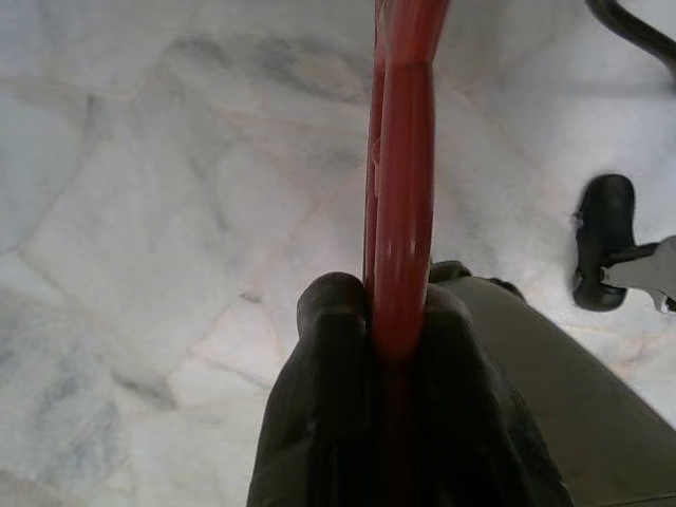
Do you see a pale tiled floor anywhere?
yes
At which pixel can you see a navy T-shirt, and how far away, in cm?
navy T-shirt not visible
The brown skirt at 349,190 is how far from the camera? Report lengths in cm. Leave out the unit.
not visible
